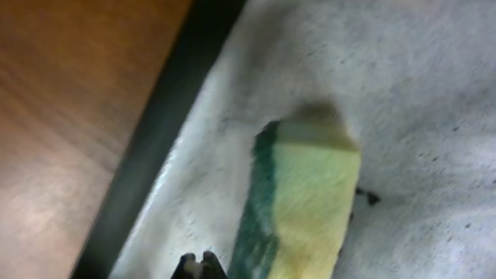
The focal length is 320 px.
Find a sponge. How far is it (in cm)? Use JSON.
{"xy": [305, 168], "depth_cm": 10.0}
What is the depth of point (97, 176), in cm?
18.8
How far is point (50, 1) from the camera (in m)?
0.177
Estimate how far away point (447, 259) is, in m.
0.135
